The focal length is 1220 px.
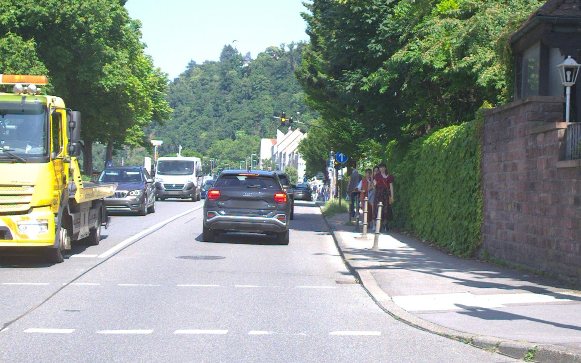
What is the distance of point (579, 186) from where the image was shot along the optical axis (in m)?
14.9

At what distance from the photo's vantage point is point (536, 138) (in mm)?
17420

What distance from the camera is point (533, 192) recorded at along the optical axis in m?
17.4

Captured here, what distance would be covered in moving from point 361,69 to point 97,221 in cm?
1439

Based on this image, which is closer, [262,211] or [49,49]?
[262,211]

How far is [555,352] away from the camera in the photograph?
9.05m

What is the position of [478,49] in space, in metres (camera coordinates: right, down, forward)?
(3.95, -2.75, 25.70)

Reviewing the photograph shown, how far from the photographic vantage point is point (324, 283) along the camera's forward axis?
53.5 feet

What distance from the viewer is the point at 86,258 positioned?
19986 mm

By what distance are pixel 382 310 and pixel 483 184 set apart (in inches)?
325

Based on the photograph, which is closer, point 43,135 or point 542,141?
point 542,141

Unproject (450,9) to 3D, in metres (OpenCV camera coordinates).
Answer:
(3.51, -3.74, 26.82)

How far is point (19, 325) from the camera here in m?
11.5

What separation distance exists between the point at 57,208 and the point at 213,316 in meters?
6.26

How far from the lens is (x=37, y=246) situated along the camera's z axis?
1882 centimetres

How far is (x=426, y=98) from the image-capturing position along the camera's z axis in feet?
96.8

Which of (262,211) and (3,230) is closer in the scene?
(3,230)

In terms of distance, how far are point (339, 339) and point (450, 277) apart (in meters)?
6.07

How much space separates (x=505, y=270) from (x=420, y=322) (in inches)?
253

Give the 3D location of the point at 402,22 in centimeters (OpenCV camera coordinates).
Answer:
(263, -369, 2862)

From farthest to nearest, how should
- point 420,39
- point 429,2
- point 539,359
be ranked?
point 420,39, point 429,2, point 539,359

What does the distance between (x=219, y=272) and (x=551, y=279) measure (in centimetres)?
473

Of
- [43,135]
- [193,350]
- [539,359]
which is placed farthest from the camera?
[43,135]
